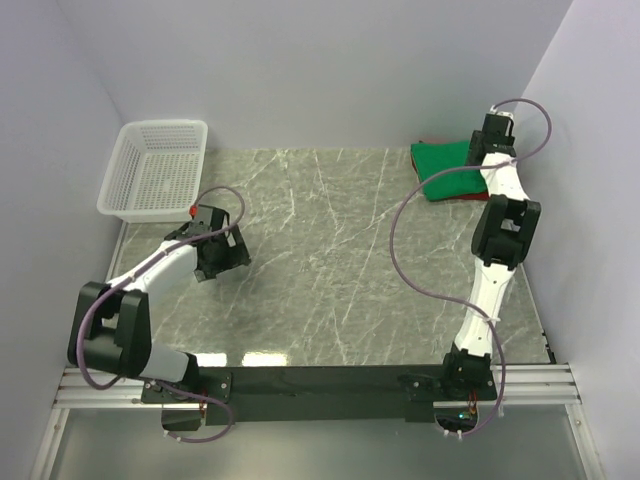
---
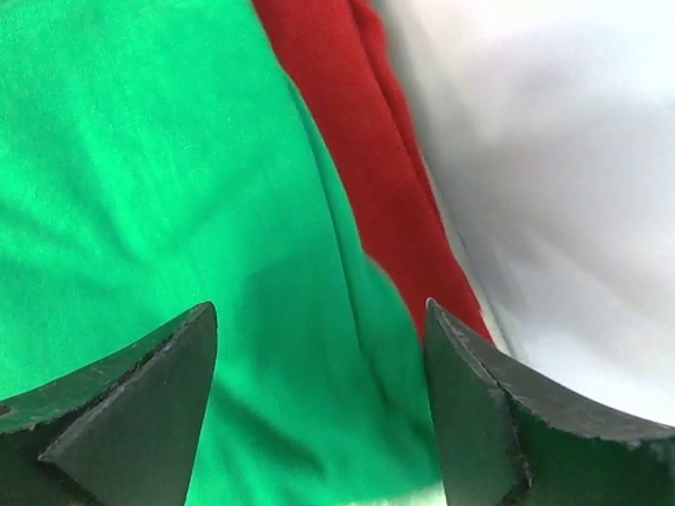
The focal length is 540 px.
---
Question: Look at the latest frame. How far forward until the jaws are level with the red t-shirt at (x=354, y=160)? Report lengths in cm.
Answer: I'd say 8.6 centimeters.

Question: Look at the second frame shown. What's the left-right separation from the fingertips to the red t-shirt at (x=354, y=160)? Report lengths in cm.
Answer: Best guess: 1.2 centimeters to the right.

